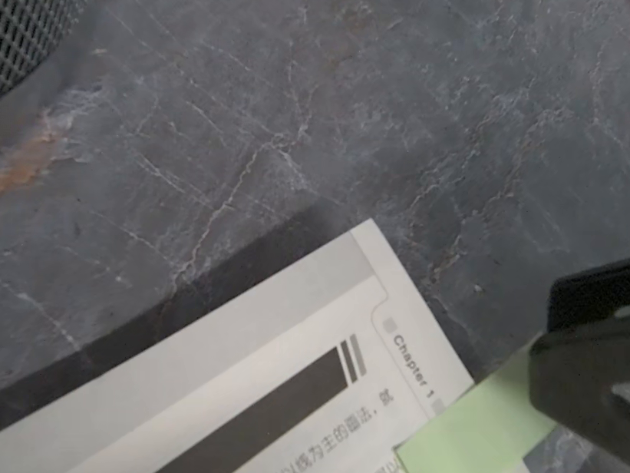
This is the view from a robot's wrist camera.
Q1. For this photo, is point [134, 445] or point [237, 170] closer to the camera?
A1. Point [134, 445].

Q2. Please report the distance between the lens and point [123, 431]. A rough figure will do.
A2. 9 centimetres.

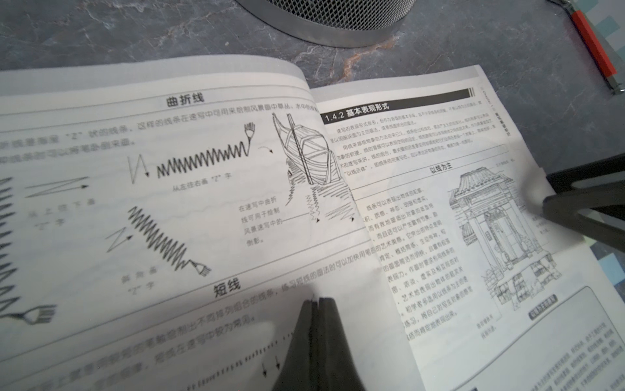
Q3. Please report the distance between the lens and point [549, 348]. A rough figure will do.
A3. 13 centimetres.

